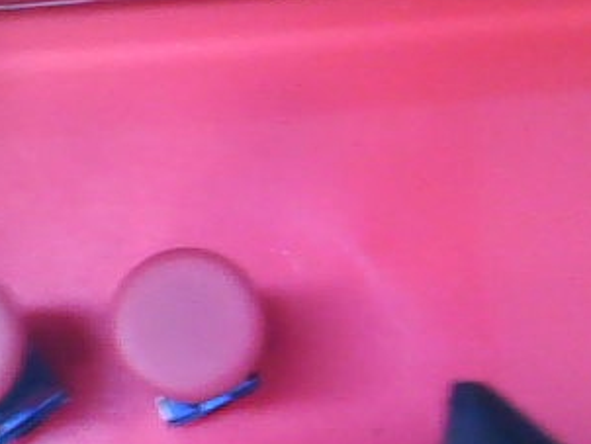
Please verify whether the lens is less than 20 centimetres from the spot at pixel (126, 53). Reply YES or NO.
NO

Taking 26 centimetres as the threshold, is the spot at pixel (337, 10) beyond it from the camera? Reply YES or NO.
YES

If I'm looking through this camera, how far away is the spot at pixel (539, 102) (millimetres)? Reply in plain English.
The camera sees the spot at pixel (539, 102) at a depth of 339 millimetres.

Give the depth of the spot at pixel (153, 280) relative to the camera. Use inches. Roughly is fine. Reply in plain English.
The camera is separated from the spot at pixel (153, 280) by 9 inches.

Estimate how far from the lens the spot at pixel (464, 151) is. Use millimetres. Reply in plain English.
Relative to the camera, the spot at pixel (464, 151) sits at a depth of 332 millimetres.

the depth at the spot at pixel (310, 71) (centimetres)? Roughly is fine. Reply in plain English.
The camera sees the spot at pixel (310, 71) at a depth of 34 centimetres.

